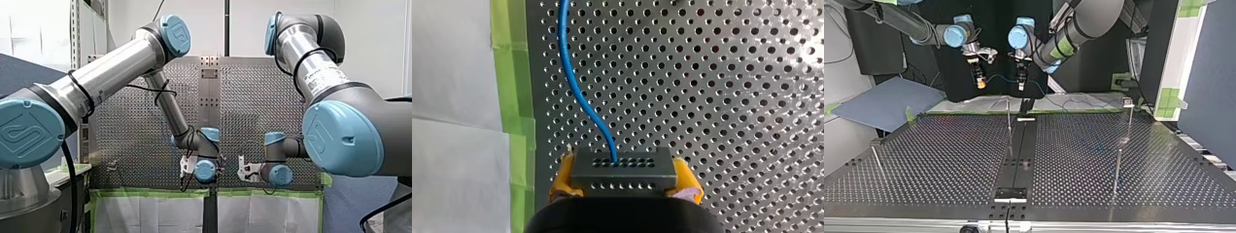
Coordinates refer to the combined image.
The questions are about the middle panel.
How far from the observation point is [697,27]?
337 millimetres

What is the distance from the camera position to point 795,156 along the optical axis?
0.354 m

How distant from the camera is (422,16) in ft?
1.336

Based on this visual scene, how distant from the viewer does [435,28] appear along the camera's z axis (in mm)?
408

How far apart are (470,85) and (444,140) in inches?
4.30

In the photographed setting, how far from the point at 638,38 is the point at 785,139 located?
0.214 meters

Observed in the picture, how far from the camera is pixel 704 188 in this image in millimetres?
389

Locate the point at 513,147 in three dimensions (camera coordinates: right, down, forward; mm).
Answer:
(-156, 35, 433)

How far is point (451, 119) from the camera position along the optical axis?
44.6 cm

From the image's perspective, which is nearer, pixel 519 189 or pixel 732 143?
pixel 732 143

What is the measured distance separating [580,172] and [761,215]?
35.1 centimetres

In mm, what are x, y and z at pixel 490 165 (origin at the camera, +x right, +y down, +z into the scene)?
(-200, 63, 455)

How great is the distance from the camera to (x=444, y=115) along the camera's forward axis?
44.7 centimetres

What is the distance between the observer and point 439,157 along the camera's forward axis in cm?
47.7

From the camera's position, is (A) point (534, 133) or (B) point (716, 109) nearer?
(B) point (716, 109)

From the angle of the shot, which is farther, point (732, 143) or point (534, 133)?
point (534, 133)

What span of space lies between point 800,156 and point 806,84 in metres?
0.088
